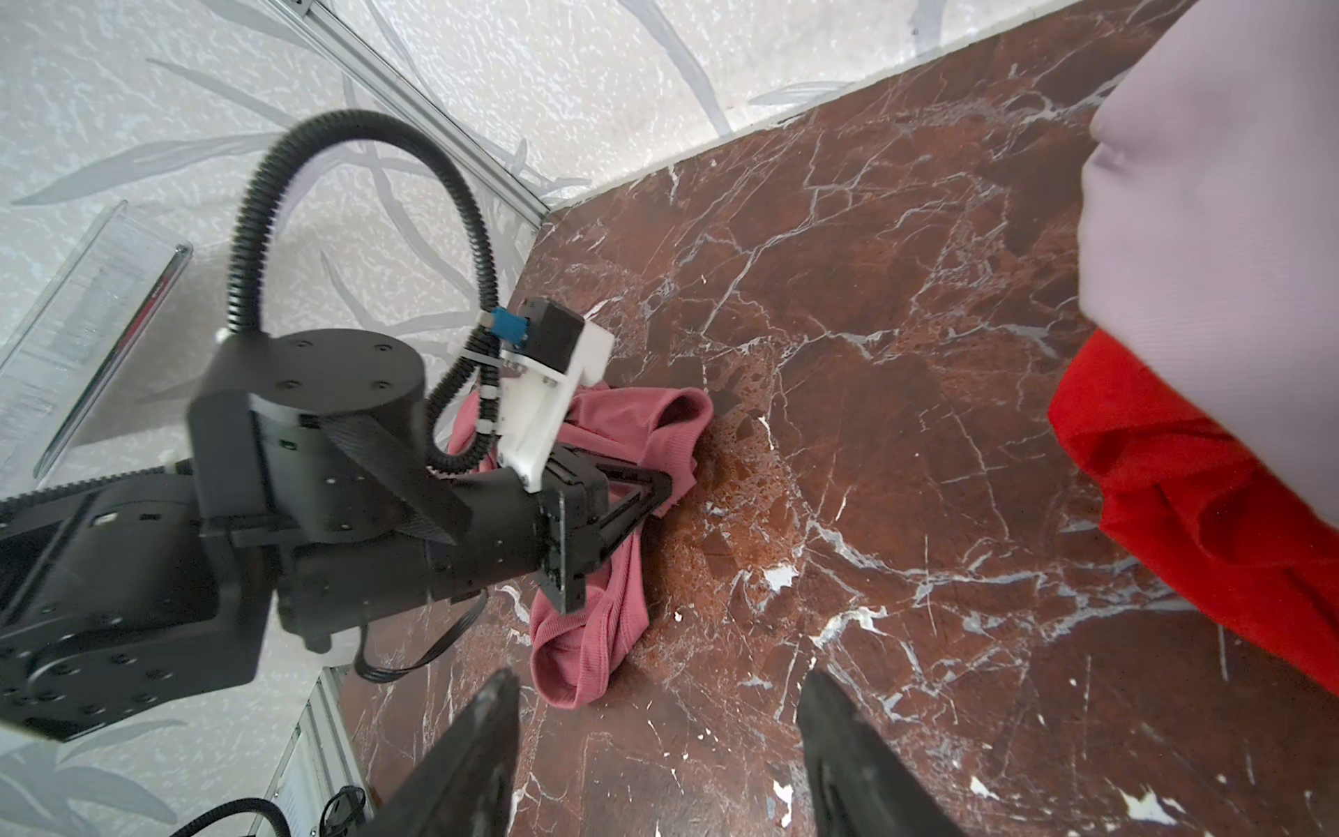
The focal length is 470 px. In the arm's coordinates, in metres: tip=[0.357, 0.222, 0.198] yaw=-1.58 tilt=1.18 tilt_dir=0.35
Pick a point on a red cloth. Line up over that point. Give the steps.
Red cloth: at (1201, 513)
Going straight down, the gripper lands at: (915, 719)
Offset right in the image ≈ 0.114 m
Offset up in the image ≈ 0.047 m
Image right, in the arm's axes = (cos(yaw), sin(yaw)) = (cos(-1.58), sin(-1.58)) = (-0.009, -1.000)
Image up, in the arm's axes = (-sin(yaw), cos(yaw)) = (1.000, -0.009)
Move = offset right * image right + offset up * image up = 0.114 * (-0.009, -1.000) + 0.047 * (1.000, -0.009) = (0.046, -0.114) m
Target = tip + move = (0.357, 0.222) + (0.046, -0.114) = (0.403, 0.108) m
Length of the move = sqrt(0.046^2 + (-0.114)^2) = 0.123 m
Lined up before moving (within 0.02 m)? 0.123 >= 0.02, so no
